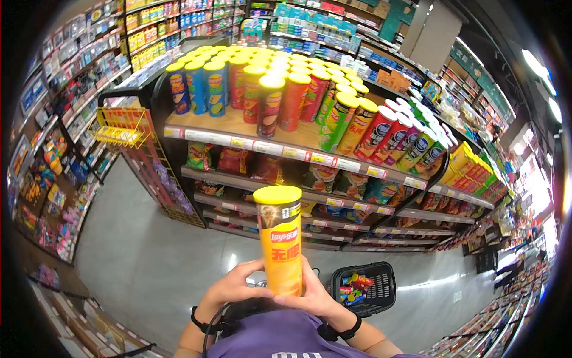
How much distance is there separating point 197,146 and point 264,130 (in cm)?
32.2

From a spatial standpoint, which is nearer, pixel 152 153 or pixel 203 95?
pixel 203 95

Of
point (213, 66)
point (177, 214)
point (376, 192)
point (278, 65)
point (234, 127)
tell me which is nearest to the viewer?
point (213, 66)

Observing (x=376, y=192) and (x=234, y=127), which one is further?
(x=376, y=192)

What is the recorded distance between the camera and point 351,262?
1.733 metres

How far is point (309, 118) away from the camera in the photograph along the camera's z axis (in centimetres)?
69.5

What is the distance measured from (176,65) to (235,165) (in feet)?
1.645

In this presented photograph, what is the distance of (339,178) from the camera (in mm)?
858

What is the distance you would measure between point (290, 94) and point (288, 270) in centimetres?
48.2

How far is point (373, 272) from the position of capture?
1.321 meters

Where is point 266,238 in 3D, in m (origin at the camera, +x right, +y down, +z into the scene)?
(-0.030, 0.089, 0.254)

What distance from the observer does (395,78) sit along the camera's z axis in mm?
923

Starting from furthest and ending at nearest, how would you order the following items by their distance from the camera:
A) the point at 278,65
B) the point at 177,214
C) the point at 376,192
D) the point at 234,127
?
the point at 177,214 → the point at 376,192 → the point at 234,127 → the point at 278,65

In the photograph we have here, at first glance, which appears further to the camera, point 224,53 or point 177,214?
point 177,214

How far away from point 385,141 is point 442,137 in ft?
1.008

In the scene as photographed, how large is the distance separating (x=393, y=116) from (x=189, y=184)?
41.27 inches

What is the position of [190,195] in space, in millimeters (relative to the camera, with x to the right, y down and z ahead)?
(-603, 111, 1019)

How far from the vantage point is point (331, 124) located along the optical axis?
540mm

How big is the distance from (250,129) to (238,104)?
0.442 ft

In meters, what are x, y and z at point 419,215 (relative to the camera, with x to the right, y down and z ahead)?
(0.891, 0.255, 0.991)

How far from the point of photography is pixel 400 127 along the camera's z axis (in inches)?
19.74

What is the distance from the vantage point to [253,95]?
533mm

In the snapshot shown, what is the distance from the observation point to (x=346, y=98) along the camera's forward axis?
0.475m
